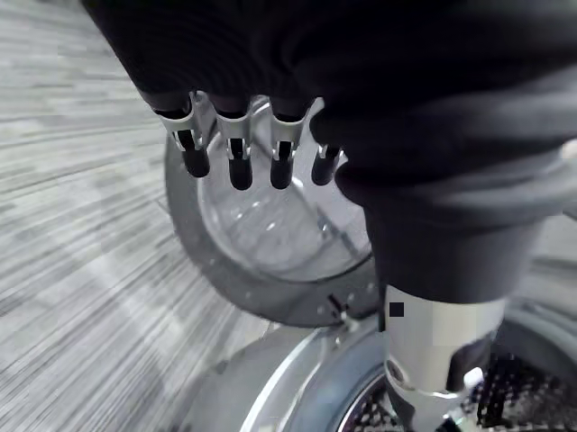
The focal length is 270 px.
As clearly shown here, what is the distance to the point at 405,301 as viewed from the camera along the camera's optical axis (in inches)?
3.76

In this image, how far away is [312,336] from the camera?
1.315 feet

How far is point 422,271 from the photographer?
7.8 cm

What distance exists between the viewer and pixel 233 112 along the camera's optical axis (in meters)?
0.138

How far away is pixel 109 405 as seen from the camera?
0.435 meters

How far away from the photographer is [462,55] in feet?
0.134

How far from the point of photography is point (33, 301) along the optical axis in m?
0.447

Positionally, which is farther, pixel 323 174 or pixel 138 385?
pixel 138 385

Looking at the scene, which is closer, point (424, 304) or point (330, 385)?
point (424, 304)

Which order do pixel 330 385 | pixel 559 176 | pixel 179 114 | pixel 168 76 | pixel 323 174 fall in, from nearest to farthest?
1. pixel 559 176
2. pixel 168 76
3. pixel 179 114
4. pixel 323 174
5. pixel 330 385

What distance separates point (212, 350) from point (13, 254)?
406 millimetres

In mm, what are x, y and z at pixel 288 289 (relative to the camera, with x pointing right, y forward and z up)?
(-12, 430, -101)

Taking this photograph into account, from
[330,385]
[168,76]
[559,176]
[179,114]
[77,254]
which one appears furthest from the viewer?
[77,254]

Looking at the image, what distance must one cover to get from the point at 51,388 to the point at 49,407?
2.5 cm

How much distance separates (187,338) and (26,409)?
260mm

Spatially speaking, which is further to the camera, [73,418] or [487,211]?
[73,418]

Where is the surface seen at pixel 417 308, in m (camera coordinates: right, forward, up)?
(0.042, 0.093, -0.028)

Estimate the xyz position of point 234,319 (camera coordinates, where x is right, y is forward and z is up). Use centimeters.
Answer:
(-15.8, 70.9, -24.5)

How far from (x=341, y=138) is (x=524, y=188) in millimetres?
37

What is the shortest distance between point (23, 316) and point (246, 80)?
574 millimetres

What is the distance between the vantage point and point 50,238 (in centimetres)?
52.0

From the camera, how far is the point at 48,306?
457 millimetres

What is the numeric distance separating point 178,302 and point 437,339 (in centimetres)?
63.2
